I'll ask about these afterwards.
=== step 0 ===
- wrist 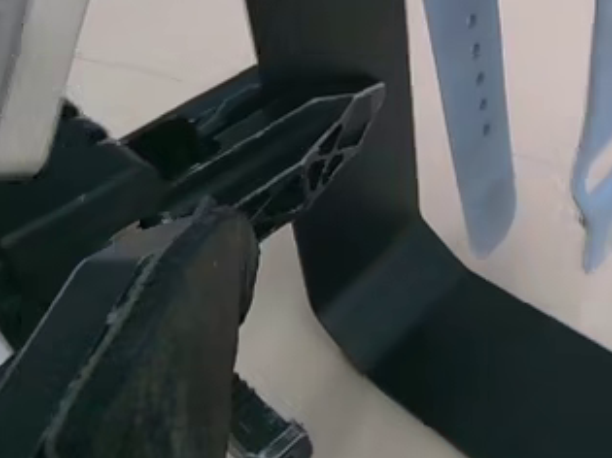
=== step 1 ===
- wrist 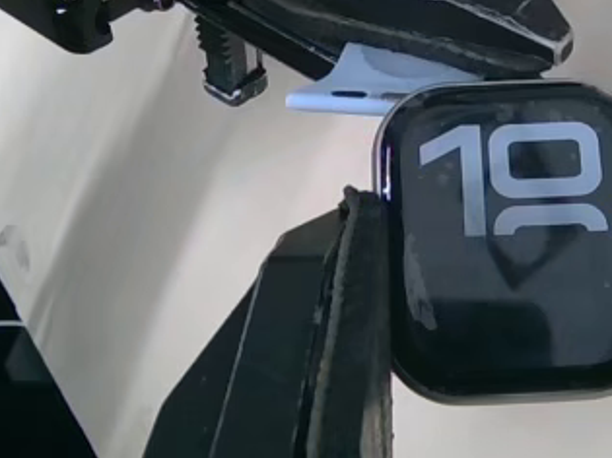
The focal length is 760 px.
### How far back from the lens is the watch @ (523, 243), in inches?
3.5

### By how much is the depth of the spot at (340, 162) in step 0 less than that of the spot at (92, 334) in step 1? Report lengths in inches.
5.0

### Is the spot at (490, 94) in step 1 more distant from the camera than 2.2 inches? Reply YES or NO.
YES.

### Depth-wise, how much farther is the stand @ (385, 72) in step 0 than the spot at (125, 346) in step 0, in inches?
4.8

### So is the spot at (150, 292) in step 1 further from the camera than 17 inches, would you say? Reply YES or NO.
NO.

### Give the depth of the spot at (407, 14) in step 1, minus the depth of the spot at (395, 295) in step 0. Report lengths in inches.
-5.8

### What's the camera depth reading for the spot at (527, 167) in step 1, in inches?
3.6

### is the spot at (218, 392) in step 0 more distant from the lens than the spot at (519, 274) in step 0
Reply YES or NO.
NO.

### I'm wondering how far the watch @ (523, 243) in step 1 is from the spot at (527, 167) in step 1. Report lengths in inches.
0.4

